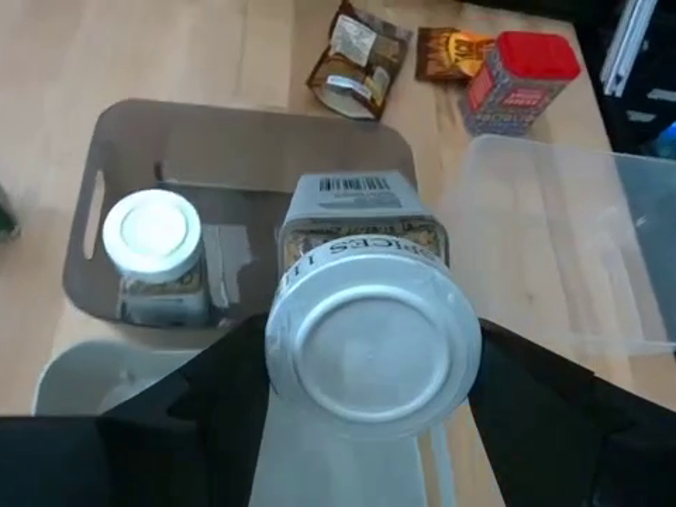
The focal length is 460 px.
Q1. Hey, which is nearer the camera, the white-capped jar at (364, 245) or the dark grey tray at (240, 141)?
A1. The white-capped jar is nearer the lens.

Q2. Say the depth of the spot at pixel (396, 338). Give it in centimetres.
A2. Estimated at 9.2 cm.

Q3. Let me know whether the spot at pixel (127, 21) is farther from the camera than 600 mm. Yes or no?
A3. No

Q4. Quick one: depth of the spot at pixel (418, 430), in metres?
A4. The depth is 0.100 m.

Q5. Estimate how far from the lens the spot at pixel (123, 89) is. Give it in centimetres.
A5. I'd say 37.5 cm.

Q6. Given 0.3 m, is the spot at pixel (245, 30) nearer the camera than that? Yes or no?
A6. No

